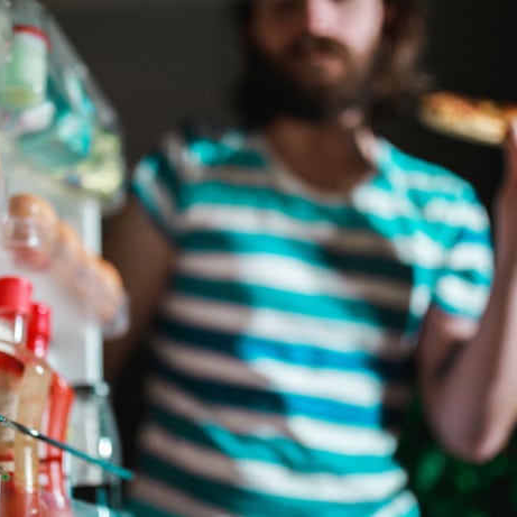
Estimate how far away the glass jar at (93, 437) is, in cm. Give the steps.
Edge pixels: (95, 382), (93, 504)
True span ~ 14.6 cm
Span in the image = sqrt((95 - 93)**2 + (504 - 382)**2) = 122 px
Focal length ~ 770 px
Distance = focal length * true span / span in the image = 770 * 14.6 / 122 = 92.1 cm
